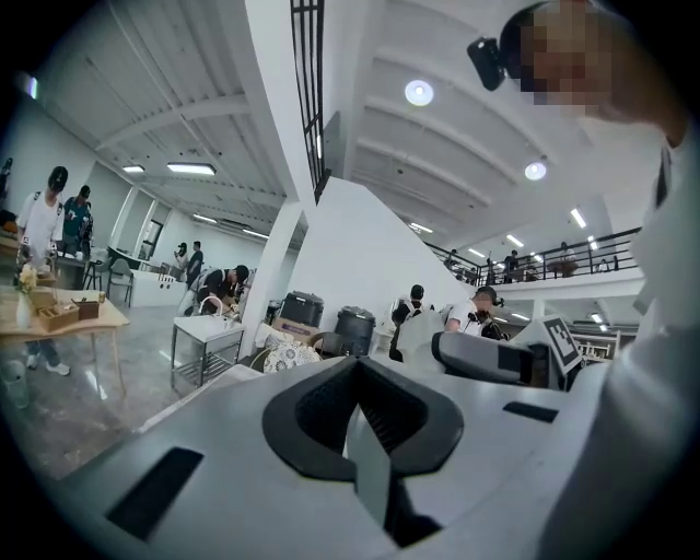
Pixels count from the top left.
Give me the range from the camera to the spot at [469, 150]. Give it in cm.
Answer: 343.3 cm
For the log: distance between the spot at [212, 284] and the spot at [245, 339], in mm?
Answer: 811 mm
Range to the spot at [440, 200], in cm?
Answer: 567.9 cm
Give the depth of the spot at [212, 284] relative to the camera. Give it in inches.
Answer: 61.6 in
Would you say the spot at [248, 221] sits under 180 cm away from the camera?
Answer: no
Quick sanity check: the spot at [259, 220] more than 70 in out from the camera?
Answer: yes
